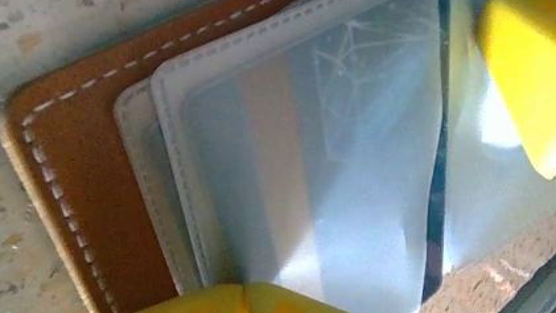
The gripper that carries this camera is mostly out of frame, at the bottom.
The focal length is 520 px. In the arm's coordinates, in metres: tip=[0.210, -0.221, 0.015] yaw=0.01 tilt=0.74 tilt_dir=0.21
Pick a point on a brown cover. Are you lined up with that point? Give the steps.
Brown cover: pixel (81, 160)
Spot straight below the gripper: (212, 287)
Error right in the picture ≈ -0.025 m
Error up in the picture ≈ 0.035 m
Picture right, in the arm's axes = (cos(yaw), sin(yaw)) = (cos(0.01), sin(0.01)) = (1.000, 0.010)
Picture up, in the arm's axes = (-sin(yaw), cos(yaw)) = (-0.010, 1.000)
Move = error right × picture right + error up × picture up = -0.025 × (1.000, 0.010) + 0.035 × (-0.010, 1.000) = (-0.025, 0.035) m
Goal = tip + move = (0.210, -0.221) + (-0.025, 0.035) = (0.185, -0.186) m
Length of the move = √((-0.025)² + 0.035²) = 0.043 m
Lined up (within 0.02 m)? 0.043 ≥ 0.02, so no
